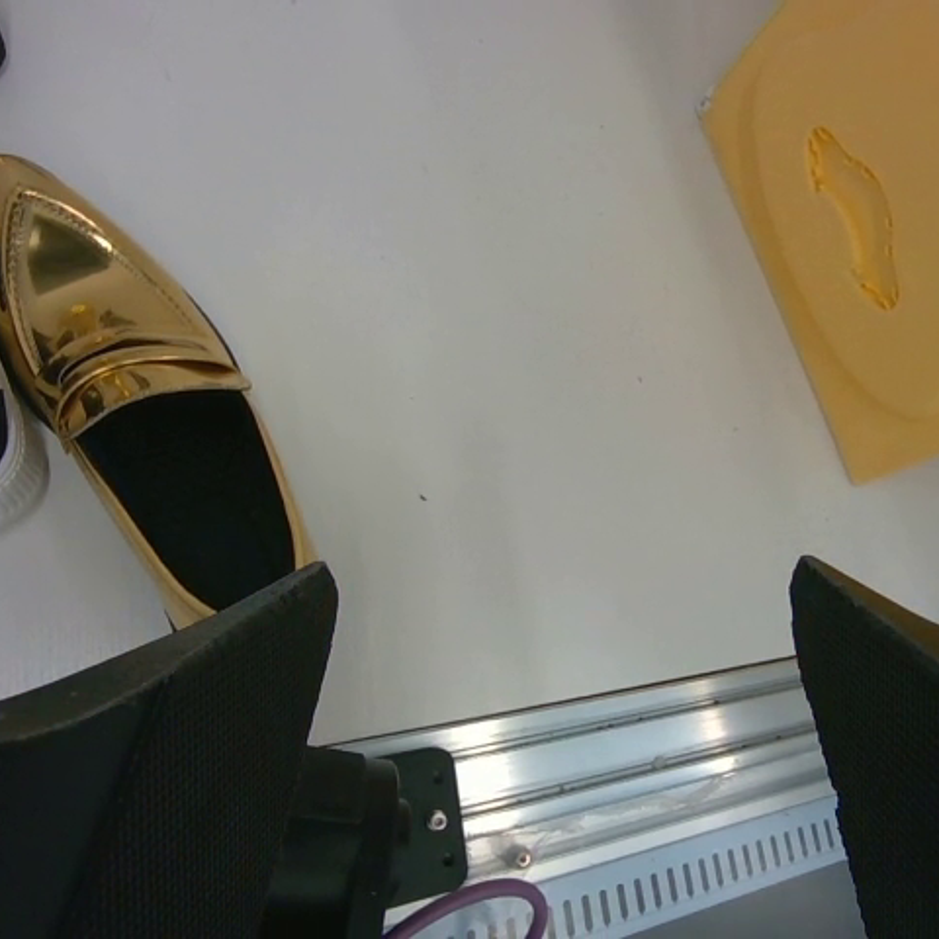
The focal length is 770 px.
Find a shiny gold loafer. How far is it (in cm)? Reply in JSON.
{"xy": [112, 353], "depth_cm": 34.0}
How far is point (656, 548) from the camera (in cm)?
51.1
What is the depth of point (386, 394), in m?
0.468
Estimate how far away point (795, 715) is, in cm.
51.6
